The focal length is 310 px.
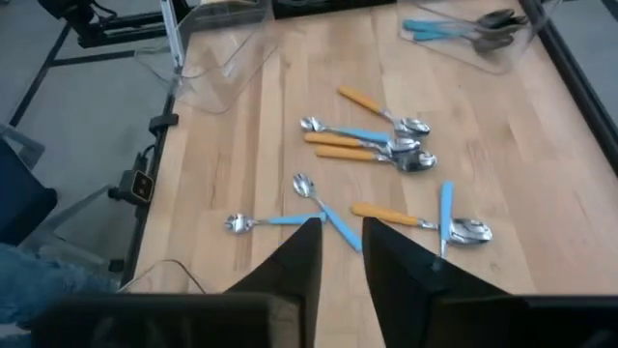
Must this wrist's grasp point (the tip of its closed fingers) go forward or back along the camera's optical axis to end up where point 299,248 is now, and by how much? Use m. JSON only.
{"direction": "back", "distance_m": 0.031}

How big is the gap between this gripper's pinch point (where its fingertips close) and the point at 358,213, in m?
0.365

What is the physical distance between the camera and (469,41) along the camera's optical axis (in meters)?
0.601

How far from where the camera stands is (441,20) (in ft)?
2.097

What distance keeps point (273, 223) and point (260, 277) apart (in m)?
0.422

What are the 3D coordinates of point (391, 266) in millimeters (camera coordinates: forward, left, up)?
(76, -20, -22)

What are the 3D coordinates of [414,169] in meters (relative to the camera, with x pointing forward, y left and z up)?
(0.475, -0.159, 0.010)

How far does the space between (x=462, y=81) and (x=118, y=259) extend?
4.925ft

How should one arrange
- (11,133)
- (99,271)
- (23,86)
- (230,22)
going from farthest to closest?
(23,86) > (99,271) > (11,133) > (230,22)

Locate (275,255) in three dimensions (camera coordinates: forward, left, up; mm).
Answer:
(75, 8, -19)

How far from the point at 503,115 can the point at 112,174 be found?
1757 millimetres

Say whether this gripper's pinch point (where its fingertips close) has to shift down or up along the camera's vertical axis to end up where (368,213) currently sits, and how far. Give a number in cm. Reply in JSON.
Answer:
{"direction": "down", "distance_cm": 3.6}

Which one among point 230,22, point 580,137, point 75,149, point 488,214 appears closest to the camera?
point 488,214

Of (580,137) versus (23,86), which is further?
(23,86)

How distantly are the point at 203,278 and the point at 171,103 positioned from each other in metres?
0.373

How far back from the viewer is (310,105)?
0.584 metres

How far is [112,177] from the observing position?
63.64 inches

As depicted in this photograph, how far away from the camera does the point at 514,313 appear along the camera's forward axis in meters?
0.037

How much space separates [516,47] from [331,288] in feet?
1.810

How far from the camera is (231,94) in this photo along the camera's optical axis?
23.79 inches

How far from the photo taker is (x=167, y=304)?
35 mm

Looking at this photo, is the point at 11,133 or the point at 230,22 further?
the point at 11,133

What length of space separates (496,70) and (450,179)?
248 mm

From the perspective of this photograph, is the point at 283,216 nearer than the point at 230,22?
Yes

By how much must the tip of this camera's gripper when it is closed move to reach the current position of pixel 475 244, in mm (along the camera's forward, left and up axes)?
(304, -210, -71)

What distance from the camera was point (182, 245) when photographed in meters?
0.488

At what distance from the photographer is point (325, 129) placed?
55.0 centimetres
